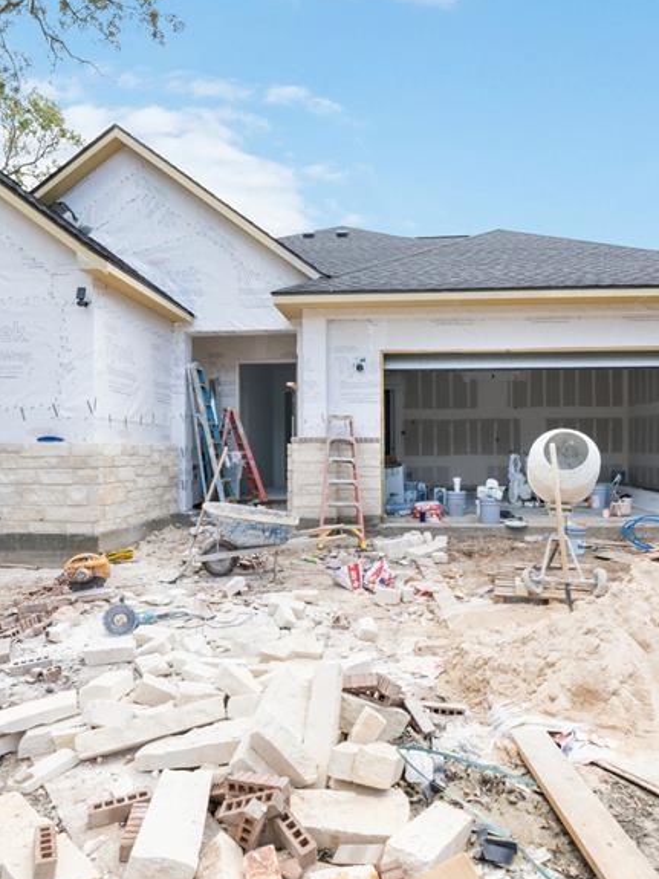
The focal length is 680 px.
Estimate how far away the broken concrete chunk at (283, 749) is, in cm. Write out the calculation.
Edges: (254, 727), (315, 783)
Physical size ≈ 38.0 cm
Size in the image = √((315 - 254)² + (783 - 727)²) = 83 px
Depth = focal length · physical size / size in the image = 680 · 38.0 / 83 = 311.3 cm
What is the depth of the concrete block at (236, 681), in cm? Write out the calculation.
Edges: (218, 681), (258, 681)
Physical size ≈ 23.6 cm
Size in the image = 258 - 218 = 40 px
Depth = focal length · physical size / size in the image = 680 · 23.6 / 40 = 401.2 cm
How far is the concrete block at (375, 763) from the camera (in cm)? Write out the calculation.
Edges: (352, 766), (404, 766)
Physical size ≈ 23.6 cm
Size in the image = 404 - 352 = 52 px
Depth = focal length · physical size / size in the image = 680 · 23.6 / 52 = 308.6 cm
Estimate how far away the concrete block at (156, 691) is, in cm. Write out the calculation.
Edges: (130, 693), (176, 693)
Physical size ≈ 28.1 cm
Size in the image = 176 - 130 = 46 px
Depth = focal length · physical size / size in the image = 680 · 28.1 / 46 = 415.4 cm
